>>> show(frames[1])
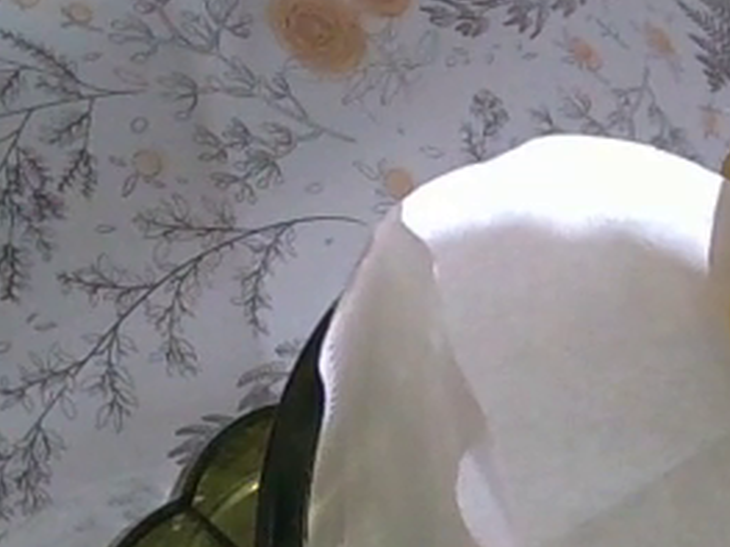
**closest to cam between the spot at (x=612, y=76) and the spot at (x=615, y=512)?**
The spot at (x=615, y=512)

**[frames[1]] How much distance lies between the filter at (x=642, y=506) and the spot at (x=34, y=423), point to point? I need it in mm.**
192 millimetres

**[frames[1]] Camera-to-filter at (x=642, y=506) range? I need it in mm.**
151 millimetres

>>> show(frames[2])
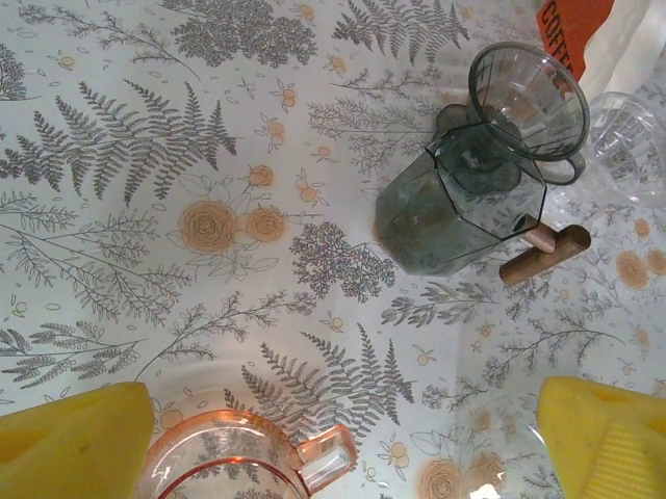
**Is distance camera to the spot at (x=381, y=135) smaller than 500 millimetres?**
Yes

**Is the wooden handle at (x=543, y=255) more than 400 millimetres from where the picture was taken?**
No

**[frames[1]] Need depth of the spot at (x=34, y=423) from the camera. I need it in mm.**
293 millimetres

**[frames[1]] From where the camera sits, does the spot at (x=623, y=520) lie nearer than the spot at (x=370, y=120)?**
Yes

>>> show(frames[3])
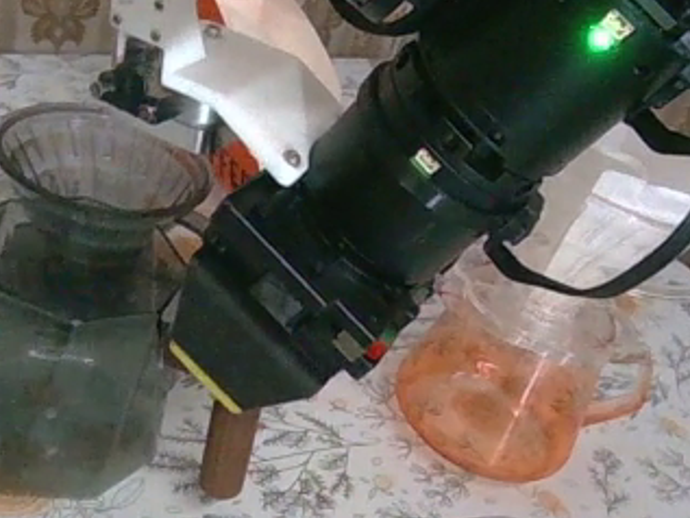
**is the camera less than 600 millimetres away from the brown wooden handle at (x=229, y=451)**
Yes

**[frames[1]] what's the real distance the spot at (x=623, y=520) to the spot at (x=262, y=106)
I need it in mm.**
255 millimetres

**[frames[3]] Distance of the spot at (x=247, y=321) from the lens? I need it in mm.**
269 millimetres

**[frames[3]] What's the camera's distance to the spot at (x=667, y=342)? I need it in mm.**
624 millimetres

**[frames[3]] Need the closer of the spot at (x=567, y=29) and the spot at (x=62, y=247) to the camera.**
The spot at (x=567, y=29)

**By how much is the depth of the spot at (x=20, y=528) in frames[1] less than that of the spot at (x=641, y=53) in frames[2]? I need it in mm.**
103 millimetres

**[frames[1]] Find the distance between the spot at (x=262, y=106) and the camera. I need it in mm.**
378 millimetres

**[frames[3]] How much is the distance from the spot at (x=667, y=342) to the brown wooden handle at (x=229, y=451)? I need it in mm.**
396 millimetres

